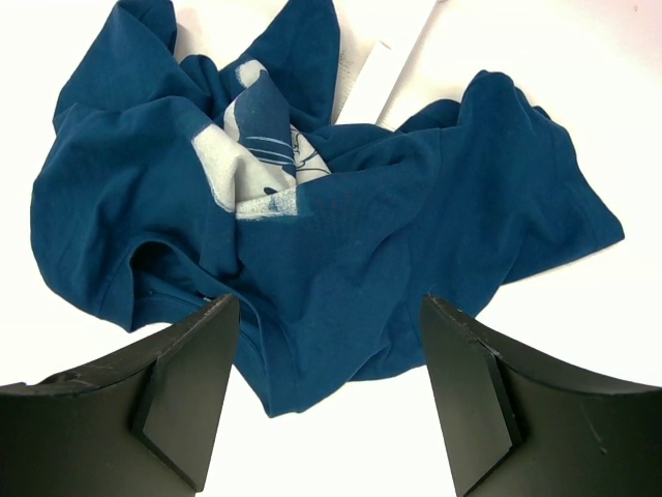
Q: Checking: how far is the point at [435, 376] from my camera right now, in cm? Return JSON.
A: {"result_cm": 12.4}
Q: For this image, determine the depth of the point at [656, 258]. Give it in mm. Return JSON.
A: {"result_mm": 316}
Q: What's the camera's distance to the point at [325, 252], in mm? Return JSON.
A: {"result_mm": 291}
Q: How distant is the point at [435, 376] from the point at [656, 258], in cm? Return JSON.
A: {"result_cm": 29.7}
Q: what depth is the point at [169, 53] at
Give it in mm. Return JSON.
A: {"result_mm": 305}
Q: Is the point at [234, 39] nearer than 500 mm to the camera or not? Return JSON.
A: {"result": true}
